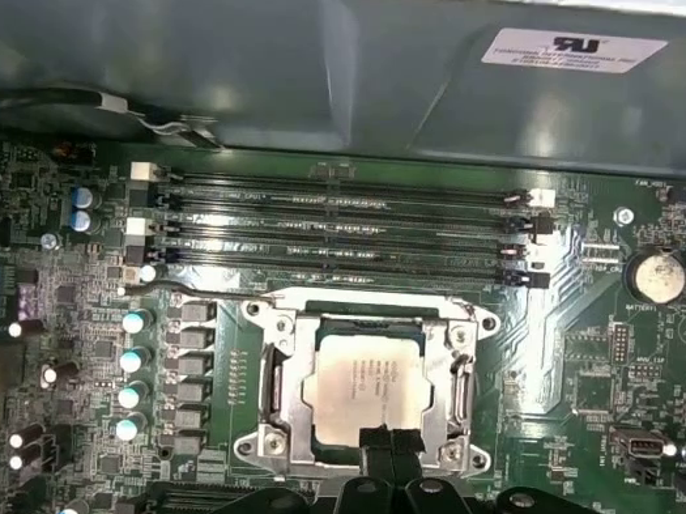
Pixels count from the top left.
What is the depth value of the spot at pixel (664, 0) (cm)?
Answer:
5.8
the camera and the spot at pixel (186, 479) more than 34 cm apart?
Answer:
no
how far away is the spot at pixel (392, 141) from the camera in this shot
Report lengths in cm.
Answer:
18.5
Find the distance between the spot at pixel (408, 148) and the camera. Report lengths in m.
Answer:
0.193
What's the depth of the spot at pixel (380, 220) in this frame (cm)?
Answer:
20.6
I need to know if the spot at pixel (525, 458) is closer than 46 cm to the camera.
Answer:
yes
